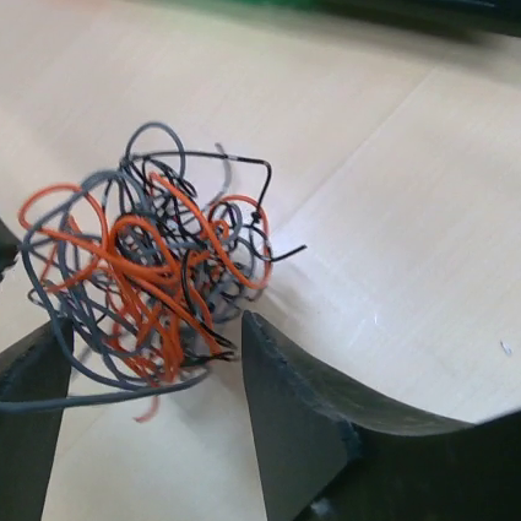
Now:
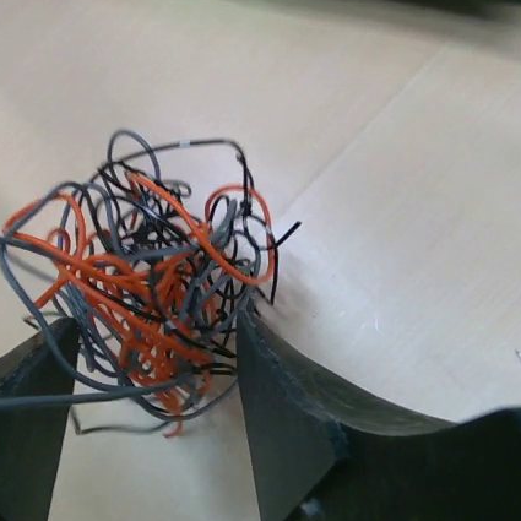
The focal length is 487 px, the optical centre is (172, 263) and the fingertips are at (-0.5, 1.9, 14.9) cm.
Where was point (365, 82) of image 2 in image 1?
[365, 100]
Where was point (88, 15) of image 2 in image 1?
[105, 36]
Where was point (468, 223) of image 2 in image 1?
[459, 227]
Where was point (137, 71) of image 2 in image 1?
[153, 88]
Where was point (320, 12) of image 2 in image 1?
[323, 36]
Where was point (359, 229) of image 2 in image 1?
[360, 234]
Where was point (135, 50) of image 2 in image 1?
[150, 69]
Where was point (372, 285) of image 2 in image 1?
[371, 283]
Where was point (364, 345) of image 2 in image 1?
[364, 339]
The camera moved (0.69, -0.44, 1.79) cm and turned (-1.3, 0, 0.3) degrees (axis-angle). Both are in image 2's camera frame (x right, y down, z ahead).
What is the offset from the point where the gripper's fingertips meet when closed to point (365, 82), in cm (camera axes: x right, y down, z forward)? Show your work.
Same point in image 1: (365, 100)
Lens distortion: small
Without the rotation = (365, 100) rotated by (1.3, 0, -0.3) degrees = (366, 87)
Disparity in y = 87 - 82 = 5 px, too small to triangulate
Estimated depth ≈ 20.2 cm
Right of the camera = (x - centre x) × depth / focal length = (365 - 172) × 20.2 / 487 = 8.0 cm
Down from the camera = (y - centre y) × depth / focal length = (82 - 263) × 20.2 / 487 = -7.5 cm
From the fingertips = (right, down, depth) - fingertips = (8.0, -7.5, 20.2) - (-0.5, 1.9, 14.9) = (8.5, -9.4, 5.3) cm
Between the fingers? no
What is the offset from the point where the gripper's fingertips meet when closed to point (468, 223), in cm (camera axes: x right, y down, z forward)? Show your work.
Same point in image 1: (459, 227)
Lens distortion: small
Without the rotation = (459, 227) rotated by (1.3, 0, -0.3) degrees = (459, 214)
Disparity in x = 459 - 468 = -9 px, too small to triangulate
Estimated depth ≈ 17.2 cm
Right of the camera = (x - centre x) × depth / focal length = (468 - 172) × 17.2 / 487 = 10.5 cm
Down from the camera = (y - centre y) × depth / focal length = (223 - 263) × 17.2 / 487 = -1.4 cm
From the fingertips = (right, down, depth) - fingertips = (10.5, -1.4, 17.2) - (-0.5, 1.9, 14.9) = (11.0, -3.3, 2.3) cm
Between the fingers? no
